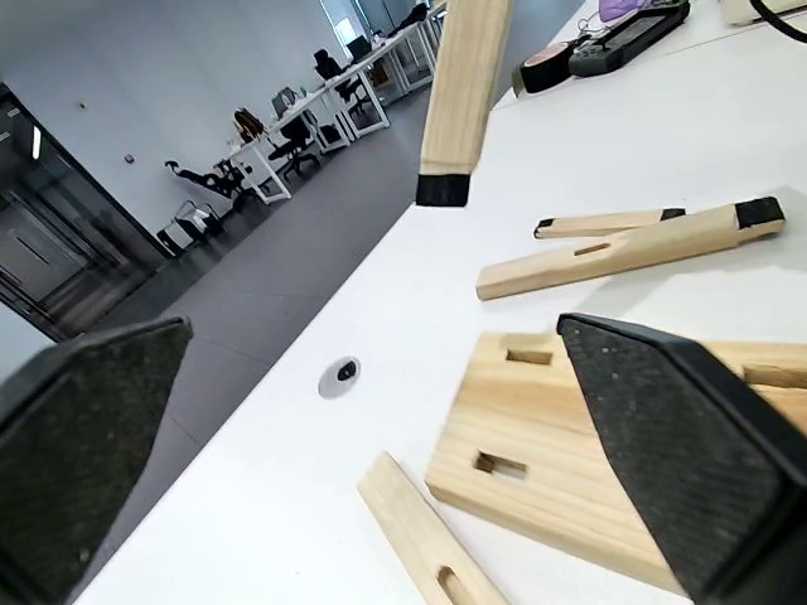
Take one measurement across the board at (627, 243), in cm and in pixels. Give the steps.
Physical span ≈ 3.5 cm
Endpoints: (624, 230), (634, 268)
Apparent span = √((634 - 624)² + (268 - 230)²) = 39 px
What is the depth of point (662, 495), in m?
0.065
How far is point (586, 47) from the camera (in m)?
0.749
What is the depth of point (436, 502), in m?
0.268
